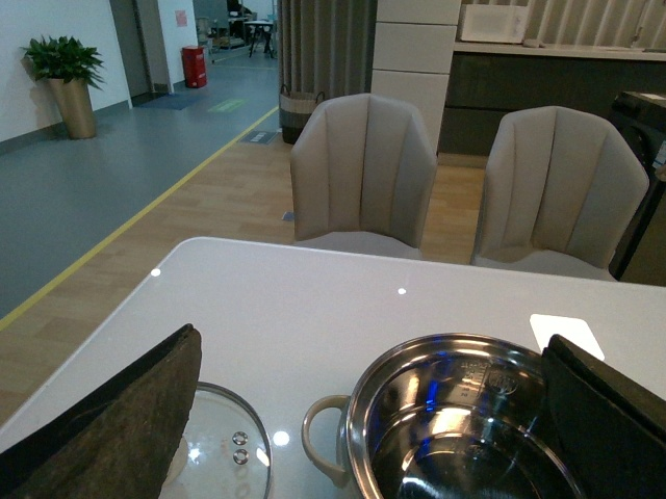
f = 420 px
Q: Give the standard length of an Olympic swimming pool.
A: An Olympic swimming pool is 50 metres long.
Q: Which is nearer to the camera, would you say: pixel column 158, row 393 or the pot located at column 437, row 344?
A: pixel column 158, row 393
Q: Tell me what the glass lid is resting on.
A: The glass lid is resting on the white table.
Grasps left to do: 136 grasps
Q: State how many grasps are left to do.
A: There are 136 grasps left to do.
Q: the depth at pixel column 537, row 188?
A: 1.35 metres
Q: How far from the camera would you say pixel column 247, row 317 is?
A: 0.66 metres
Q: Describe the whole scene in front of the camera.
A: A shiny metal pot without its cover and a round glass lid sit on a white table, with two beige padded chairs on the far side. Behind them is an indoor space with wood-look and grey-blue flooring, cabinets and a leafy plant in a tall planter. Dark gripper fingers show at the lower left and right.
